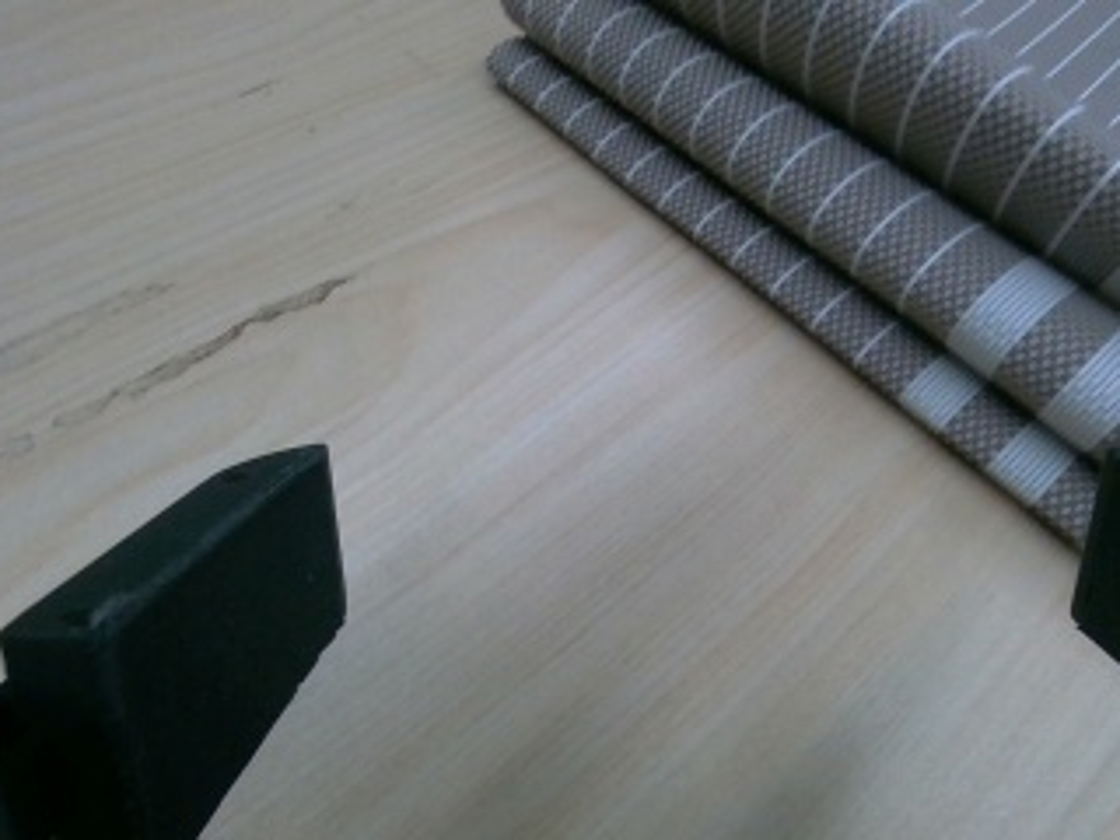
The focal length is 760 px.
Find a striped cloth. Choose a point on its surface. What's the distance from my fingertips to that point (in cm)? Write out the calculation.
Where the fingertips would meet: pixel (705, 470), depth ≈ 11.4 cm
Striped cloth: pixel (1107, 390), depth ≈ 14.0 cm
Ahead = object depth − fingertip depth = 14.0 − 11.4 = 2.6 cm
Right of the fingertips ≈ 7.7 cm
Down from the fingertips ≈ -1.3 cm
Total distance = √(ahead² + right² + down²) = √(2.6² + 7.7² + (-1.3)²) = 8.2 cm
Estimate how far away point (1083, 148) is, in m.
0.137
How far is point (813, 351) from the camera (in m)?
0.178
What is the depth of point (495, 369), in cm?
16.9
